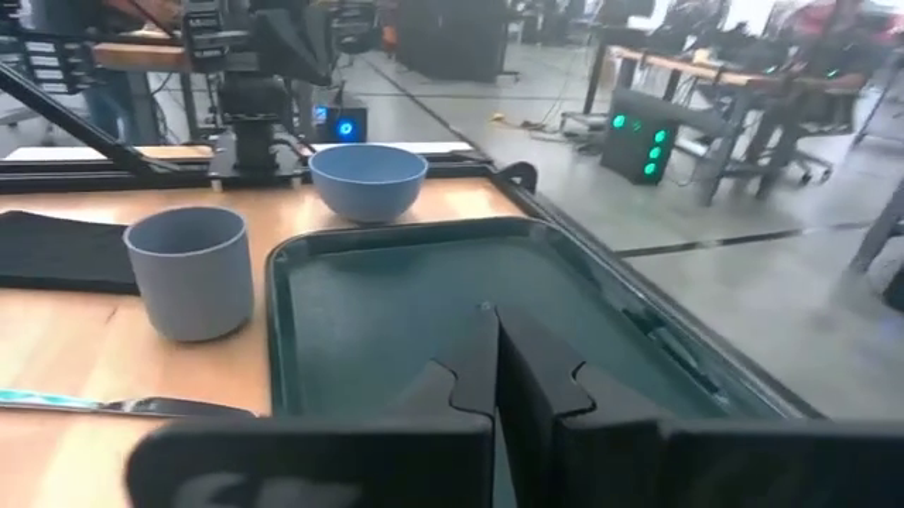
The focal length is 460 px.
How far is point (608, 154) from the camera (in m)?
3.846
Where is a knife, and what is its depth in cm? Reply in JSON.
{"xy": [30, 397], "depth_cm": 30.4}
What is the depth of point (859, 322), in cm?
213.3
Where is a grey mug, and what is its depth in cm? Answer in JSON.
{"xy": [208, 267], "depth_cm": 34.0}
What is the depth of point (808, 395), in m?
1.649
